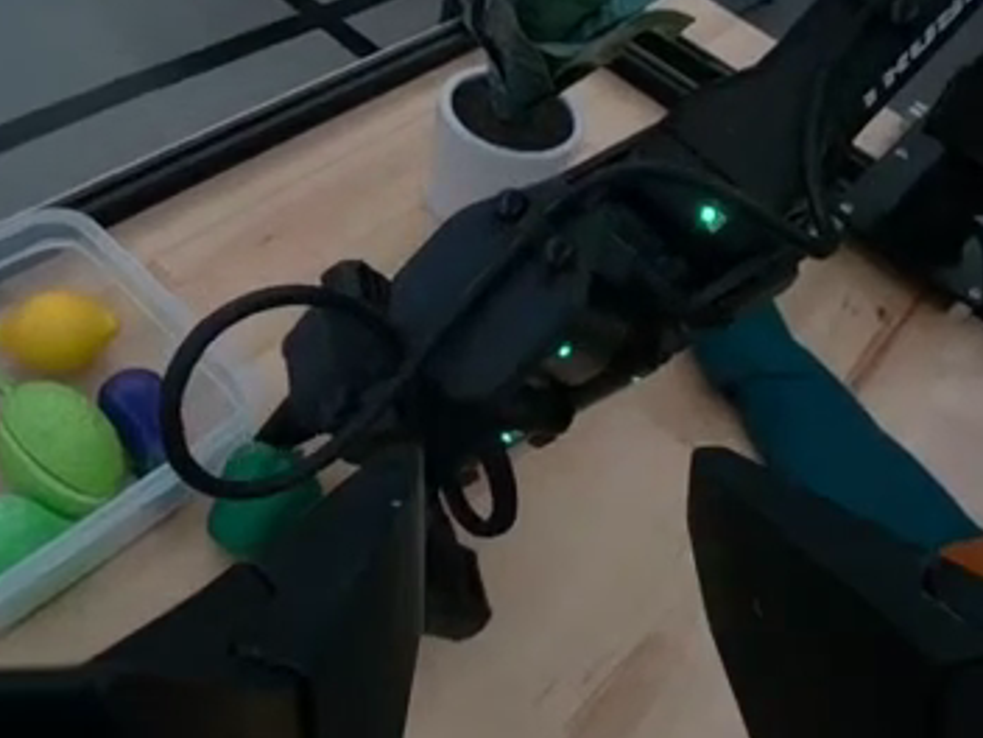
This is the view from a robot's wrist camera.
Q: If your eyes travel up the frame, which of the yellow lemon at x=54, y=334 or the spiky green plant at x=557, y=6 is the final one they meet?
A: The spiky green plant
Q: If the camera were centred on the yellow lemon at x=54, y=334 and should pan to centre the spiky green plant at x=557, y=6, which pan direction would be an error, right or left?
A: Left
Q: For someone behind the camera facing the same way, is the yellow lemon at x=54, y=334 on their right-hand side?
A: No
